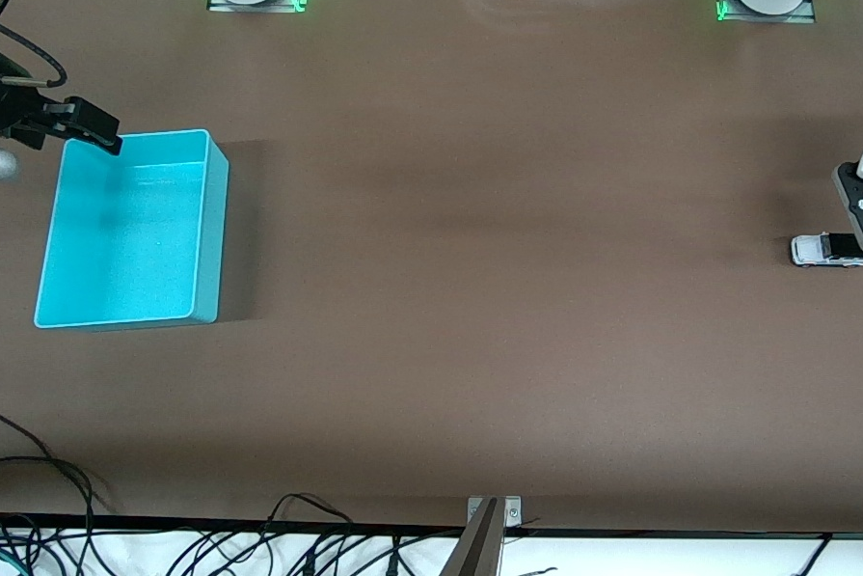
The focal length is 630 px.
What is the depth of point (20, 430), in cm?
100.0
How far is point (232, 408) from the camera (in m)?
1.007
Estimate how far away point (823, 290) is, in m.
1.069
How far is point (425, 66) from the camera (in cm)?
121.1
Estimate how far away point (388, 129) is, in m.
1.166
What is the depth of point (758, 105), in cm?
117.7
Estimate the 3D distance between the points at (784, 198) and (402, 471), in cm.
80.0
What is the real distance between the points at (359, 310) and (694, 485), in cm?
60.5
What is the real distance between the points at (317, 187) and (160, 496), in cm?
54.7
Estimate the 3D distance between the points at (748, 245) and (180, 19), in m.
1.162
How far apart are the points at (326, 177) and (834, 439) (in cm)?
95.7
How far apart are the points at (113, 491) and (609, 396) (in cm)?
78.4
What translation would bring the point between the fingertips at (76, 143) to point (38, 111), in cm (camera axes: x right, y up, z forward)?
3.4, 1.7, -10.6
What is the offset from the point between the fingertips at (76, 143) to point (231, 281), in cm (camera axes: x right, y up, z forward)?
2.6, -18.8, 35.2
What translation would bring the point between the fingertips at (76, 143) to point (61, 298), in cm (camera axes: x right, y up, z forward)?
-22.3, -21.1, 29.1
